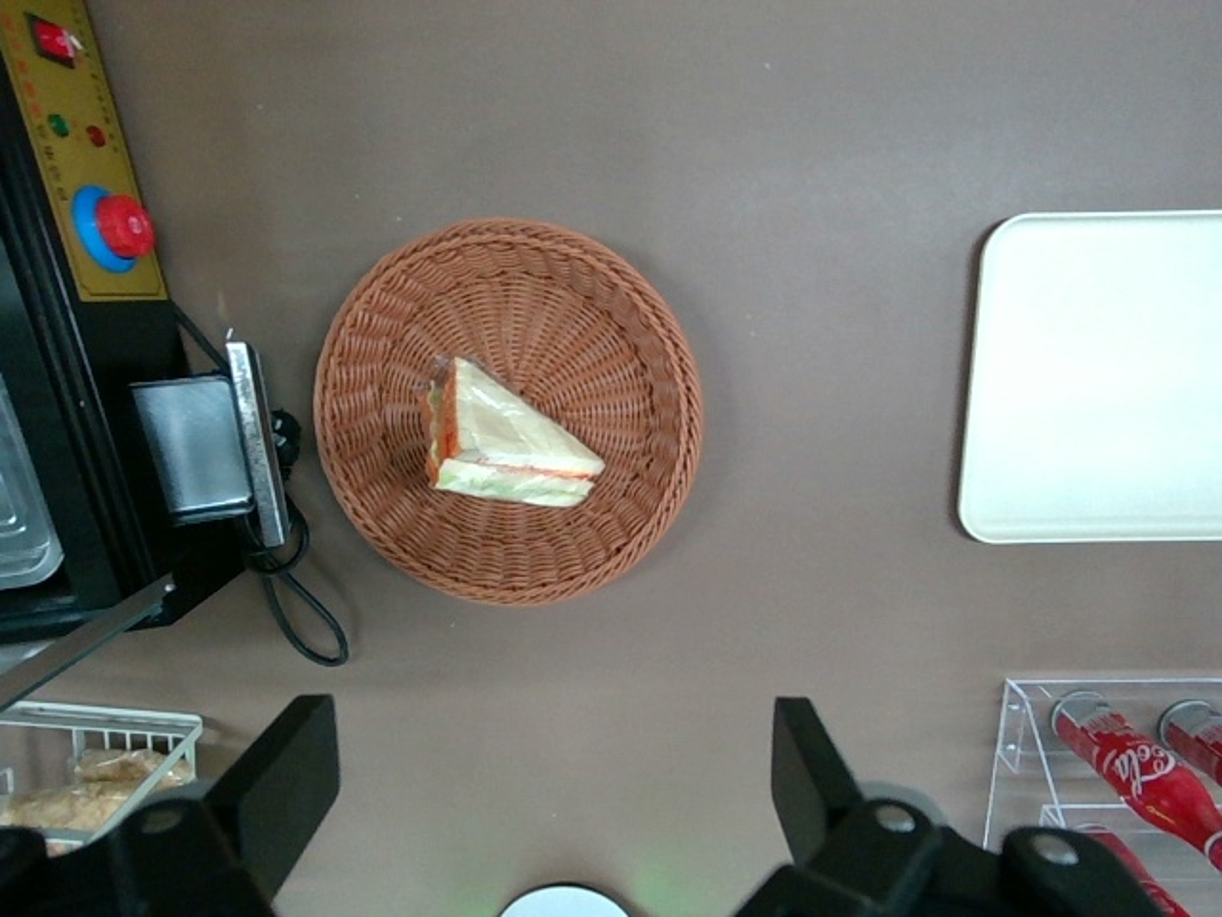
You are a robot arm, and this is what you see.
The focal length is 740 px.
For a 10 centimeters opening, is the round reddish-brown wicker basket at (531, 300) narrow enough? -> No
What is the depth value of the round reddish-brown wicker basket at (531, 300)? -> About 57.1 centimeters
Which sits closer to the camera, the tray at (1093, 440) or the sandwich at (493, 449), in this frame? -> The sandwich
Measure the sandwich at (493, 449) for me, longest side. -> About 13.0 centimeters
